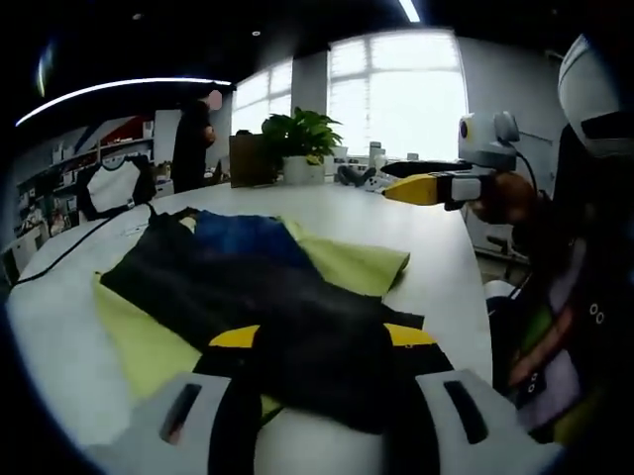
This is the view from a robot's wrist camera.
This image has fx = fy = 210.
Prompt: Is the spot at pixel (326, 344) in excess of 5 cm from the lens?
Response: yes

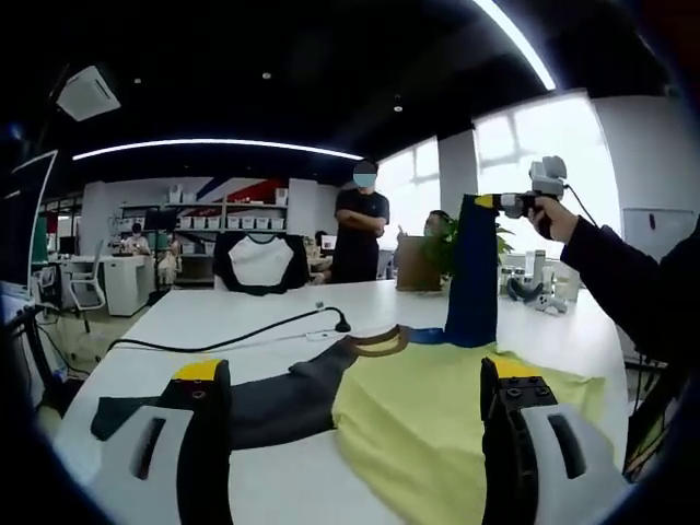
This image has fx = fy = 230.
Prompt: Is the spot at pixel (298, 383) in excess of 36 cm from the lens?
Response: no

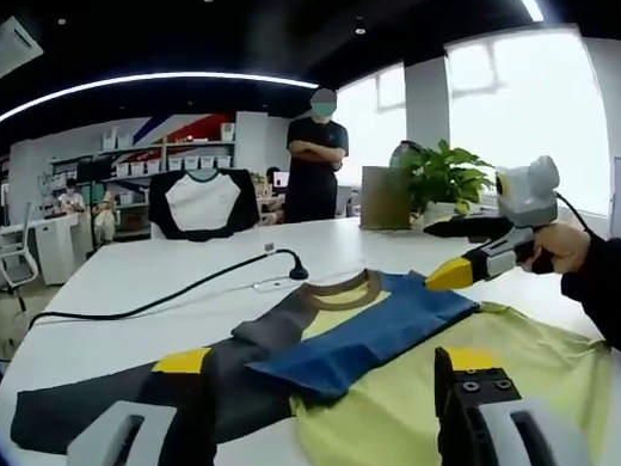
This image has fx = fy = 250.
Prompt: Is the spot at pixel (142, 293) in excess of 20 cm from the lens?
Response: yes

